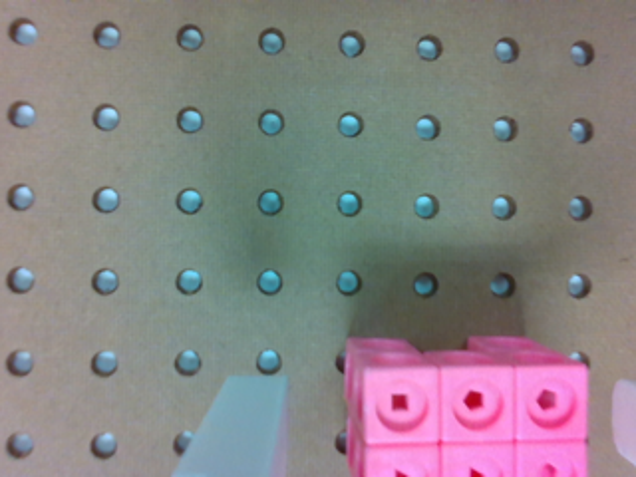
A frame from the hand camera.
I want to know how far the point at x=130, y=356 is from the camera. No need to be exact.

Close to 18 centimeters.

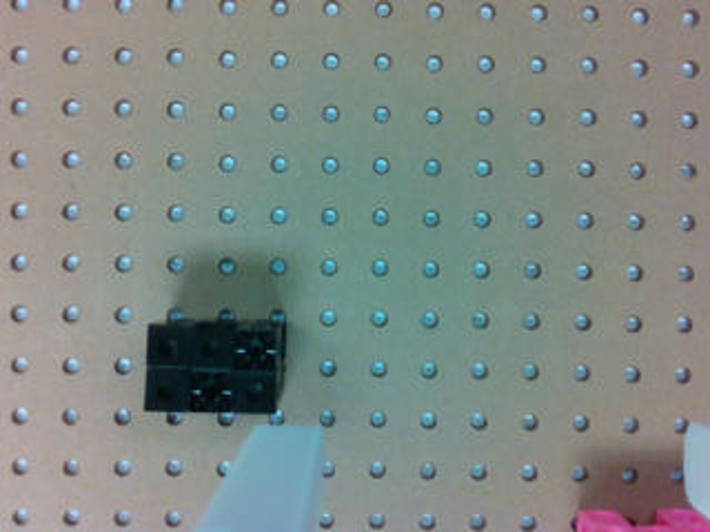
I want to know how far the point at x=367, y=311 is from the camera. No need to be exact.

Close to 34 centimeters.

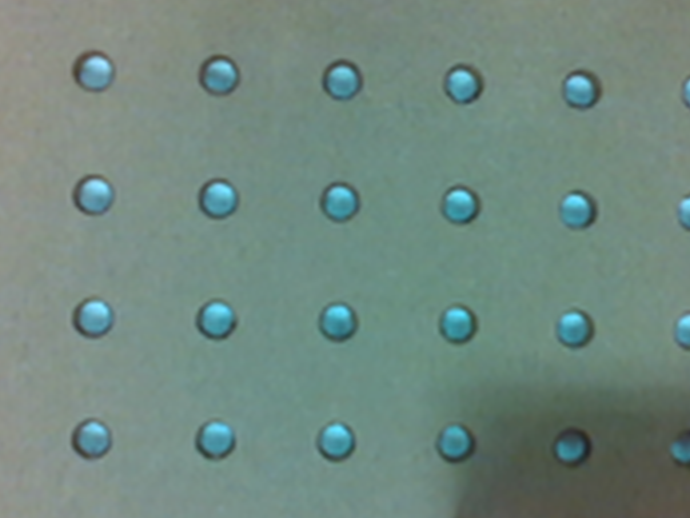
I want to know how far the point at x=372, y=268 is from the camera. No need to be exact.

Close to 25 centimeters.

